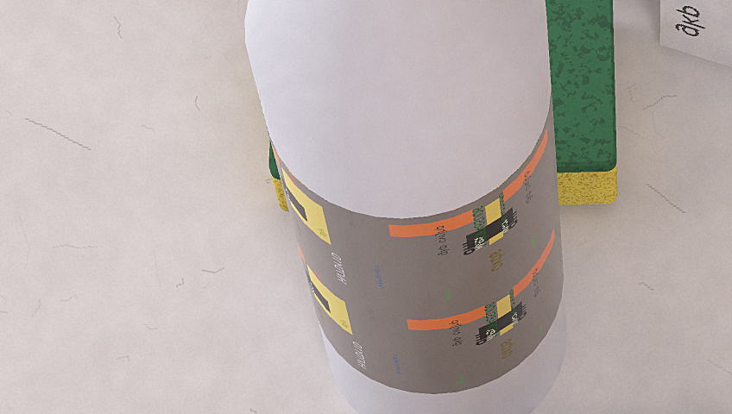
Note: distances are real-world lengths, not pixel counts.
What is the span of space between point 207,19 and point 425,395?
0.18 meters

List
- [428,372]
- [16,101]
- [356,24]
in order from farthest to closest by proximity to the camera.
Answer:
[16,101]
[428,372]
[356,24]

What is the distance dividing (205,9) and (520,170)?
239 millimetres

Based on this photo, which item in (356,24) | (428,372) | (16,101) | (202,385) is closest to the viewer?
(356,24)

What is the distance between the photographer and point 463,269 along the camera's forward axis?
0.67m

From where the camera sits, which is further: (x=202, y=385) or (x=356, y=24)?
(x=202, y=385)

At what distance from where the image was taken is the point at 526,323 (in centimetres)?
72.0

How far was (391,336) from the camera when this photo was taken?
70.6cm

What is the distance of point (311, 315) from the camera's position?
2.616 feet

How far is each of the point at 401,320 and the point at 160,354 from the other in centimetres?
12.8

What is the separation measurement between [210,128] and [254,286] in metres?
0.06

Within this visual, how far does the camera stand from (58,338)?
2.633 feet

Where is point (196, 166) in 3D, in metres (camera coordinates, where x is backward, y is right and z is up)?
(-0.828, -0.056, 0.014)

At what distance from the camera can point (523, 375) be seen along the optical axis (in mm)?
747

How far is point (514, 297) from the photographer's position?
70.0 centimetres

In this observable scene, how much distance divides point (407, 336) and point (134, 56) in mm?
194

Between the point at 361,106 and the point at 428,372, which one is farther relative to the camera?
the point at 428,372

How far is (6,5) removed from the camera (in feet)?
2.84

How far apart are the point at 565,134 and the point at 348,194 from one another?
0.17 m

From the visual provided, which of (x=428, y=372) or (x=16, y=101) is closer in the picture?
(x=428, y=372)

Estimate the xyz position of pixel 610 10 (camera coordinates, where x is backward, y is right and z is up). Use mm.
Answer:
(-808, 79, 63)

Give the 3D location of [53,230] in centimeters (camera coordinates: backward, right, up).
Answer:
(-82.1, -10.3, -0.8)

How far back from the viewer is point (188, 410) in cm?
78.6
